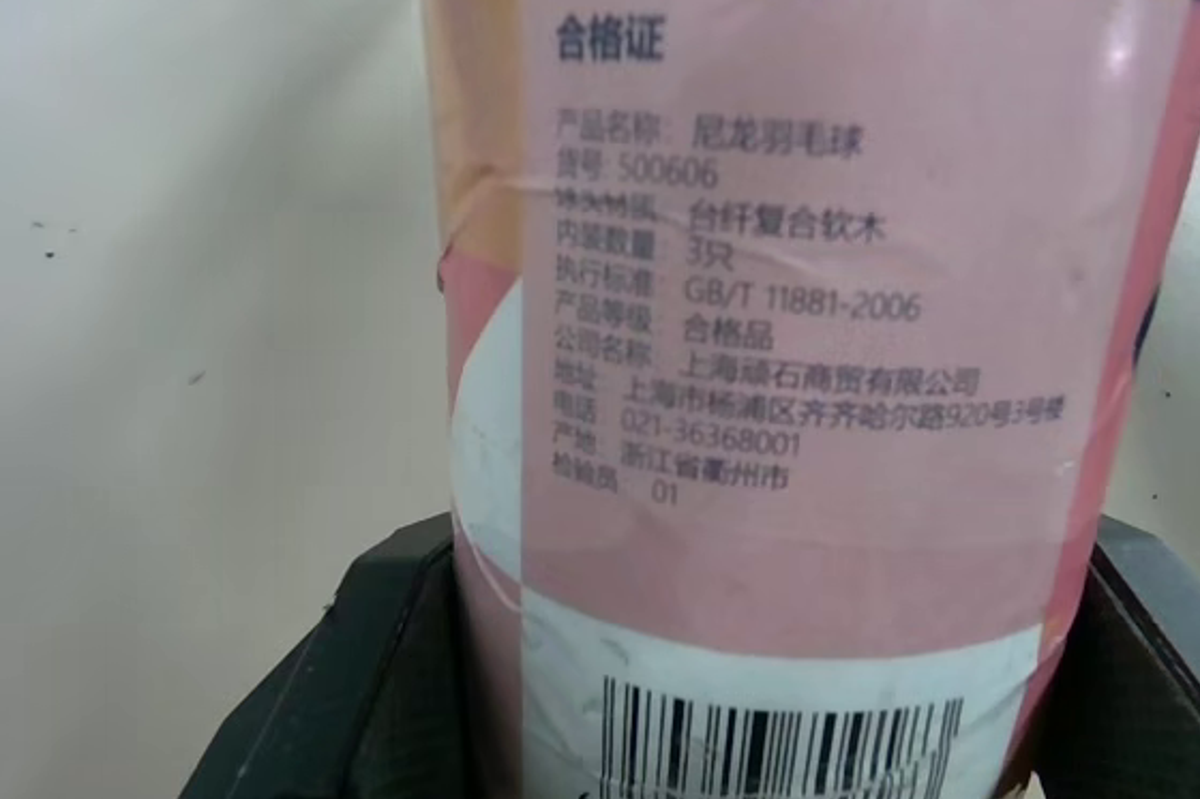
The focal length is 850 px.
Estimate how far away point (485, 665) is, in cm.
7.0
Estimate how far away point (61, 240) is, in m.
0.227
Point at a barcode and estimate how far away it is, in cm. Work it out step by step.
Position in the image: (763, 772)
Opposite edges: (600, 752), (947, 774)
Size in pixels = sqrt((947 - 600)^2 + (774 - 752)^2) = 348 px
Physical size ≈ 2.6 cm
Depth = focal length * physical size / size in pixels = 850 * 2.6 / 348 = 6.4 cm
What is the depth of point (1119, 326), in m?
0.058
